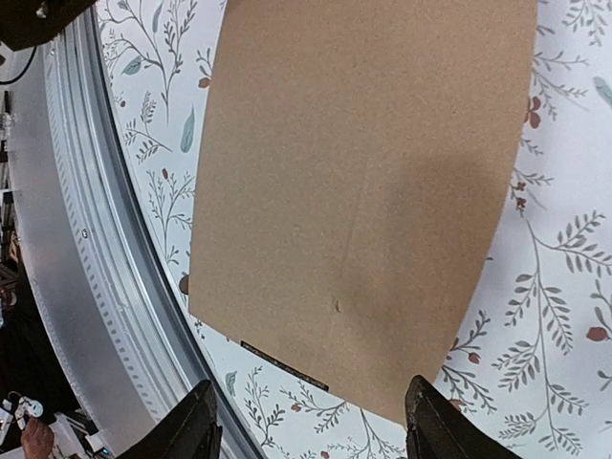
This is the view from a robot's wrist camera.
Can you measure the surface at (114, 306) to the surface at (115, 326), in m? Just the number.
0.029
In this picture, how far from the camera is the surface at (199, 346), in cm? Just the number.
24.7
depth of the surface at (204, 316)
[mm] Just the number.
167
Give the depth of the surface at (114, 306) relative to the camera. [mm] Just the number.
288
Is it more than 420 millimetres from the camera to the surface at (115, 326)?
No.
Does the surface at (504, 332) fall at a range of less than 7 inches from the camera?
Yes.
